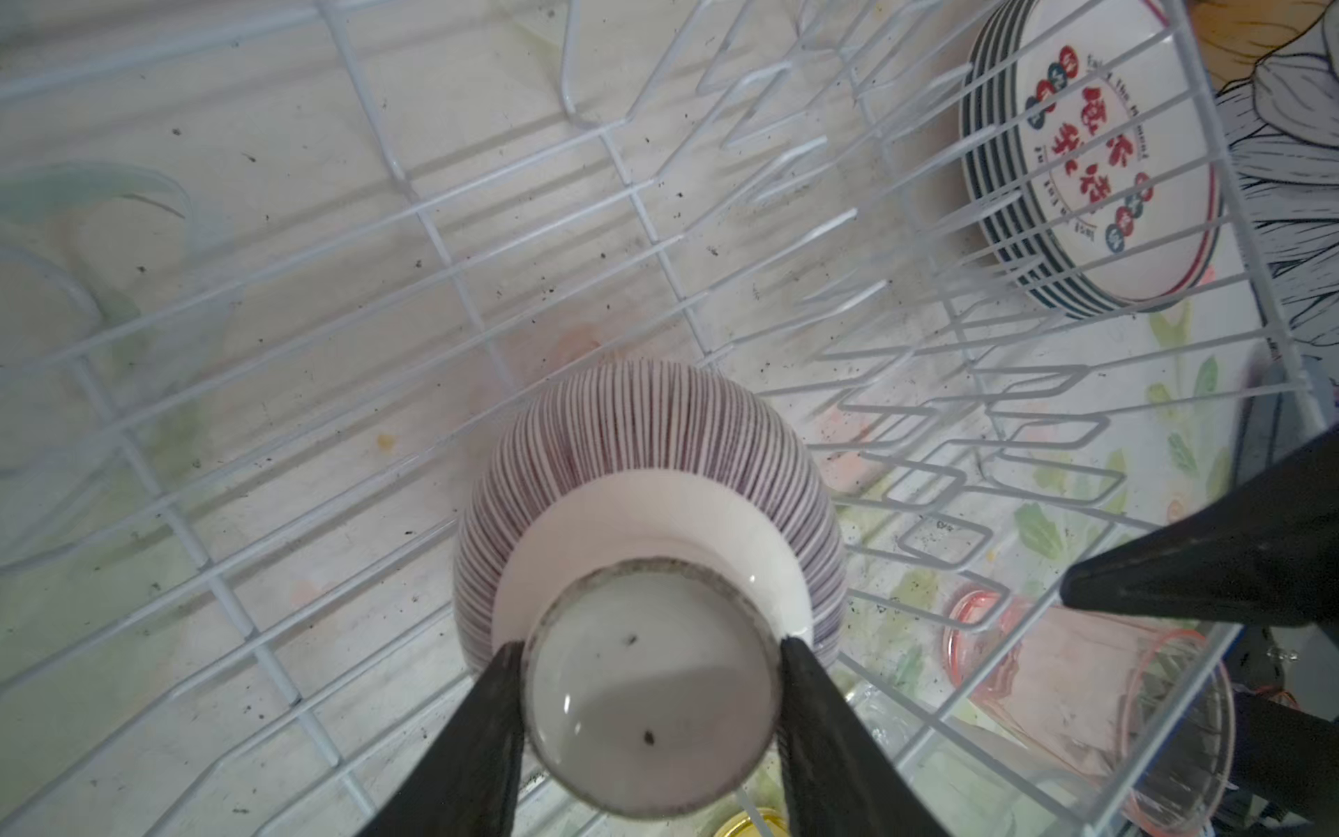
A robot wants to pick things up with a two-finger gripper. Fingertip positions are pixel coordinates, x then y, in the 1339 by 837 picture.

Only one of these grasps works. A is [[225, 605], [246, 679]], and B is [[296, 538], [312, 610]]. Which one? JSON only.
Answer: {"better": "A", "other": "blocked"}

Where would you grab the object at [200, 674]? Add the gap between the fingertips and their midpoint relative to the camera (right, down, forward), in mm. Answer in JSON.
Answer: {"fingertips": [[236, 596], [264, 677]], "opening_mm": 29, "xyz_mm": [-142, 78, 167]}

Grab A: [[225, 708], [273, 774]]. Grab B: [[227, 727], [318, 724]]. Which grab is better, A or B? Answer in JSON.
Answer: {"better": "A", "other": "slips"}

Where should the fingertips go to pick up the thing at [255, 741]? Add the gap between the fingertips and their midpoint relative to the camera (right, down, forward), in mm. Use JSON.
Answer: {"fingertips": [[253, 692], [294, 758]], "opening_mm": 28, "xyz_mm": [-138, 110, 171]}

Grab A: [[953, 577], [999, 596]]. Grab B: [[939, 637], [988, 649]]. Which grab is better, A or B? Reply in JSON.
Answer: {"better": "A", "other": "slips"}

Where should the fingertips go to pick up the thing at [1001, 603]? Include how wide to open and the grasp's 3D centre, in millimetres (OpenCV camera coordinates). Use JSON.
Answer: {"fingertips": [[927, 595], [998, 624]], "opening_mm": 61, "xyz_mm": [185, 115, 279]}

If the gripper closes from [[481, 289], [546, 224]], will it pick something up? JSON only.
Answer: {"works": false, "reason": "too_narrow"}

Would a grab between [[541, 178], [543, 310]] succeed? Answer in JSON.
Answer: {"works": true}

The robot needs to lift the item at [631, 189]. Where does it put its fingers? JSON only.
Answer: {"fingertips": [[535, 209], [555, 273]]}

